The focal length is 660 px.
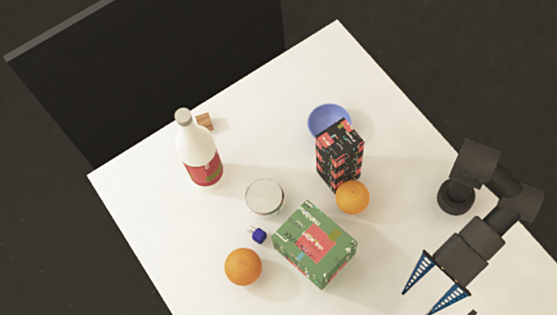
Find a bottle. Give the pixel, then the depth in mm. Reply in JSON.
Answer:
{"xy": [199, 154], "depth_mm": 1294}

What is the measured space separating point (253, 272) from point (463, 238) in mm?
419

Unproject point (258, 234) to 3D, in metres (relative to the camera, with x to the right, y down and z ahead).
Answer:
(-0.042, 0.161, 1.389)

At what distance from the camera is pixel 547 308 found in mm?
1323

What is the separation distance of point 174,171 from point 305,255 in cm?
37.9

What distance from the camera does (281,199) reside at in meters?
1.416

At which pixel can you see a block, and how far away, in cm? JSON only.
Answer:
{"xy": [205, 121], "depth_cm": 150.7}

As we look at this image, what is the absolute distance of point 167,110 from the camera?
6.741 ft

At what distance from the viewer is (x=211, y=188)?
57.00 inches

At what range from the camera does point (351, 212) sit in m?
1.390

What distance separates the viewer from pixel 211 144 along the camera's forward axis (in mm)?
1307

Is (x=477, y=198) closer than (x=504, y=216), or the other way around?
(x=504, y=216)

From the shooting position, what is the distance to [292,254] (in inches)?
51.75

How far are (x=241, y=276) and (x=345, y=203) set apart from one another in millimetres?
264

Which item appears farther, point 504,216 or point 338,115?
point 338,115

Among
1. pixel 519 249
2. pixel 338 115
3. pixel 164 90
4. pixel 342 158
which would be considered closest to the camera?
pixel 342 158

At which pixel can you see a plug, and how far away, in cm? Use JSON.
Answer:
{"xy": [258, 235], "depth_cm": 138.9}

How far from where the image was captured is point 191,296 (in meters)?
1.378

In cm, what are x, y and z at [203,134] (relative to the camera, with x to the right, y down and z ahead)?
(-14.6, -4.5, 128.5)

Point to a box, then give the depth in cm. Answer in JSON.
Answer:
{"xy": [314, 244], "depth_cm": 132.0}

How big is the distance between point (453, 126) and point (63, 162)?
4.535 feet
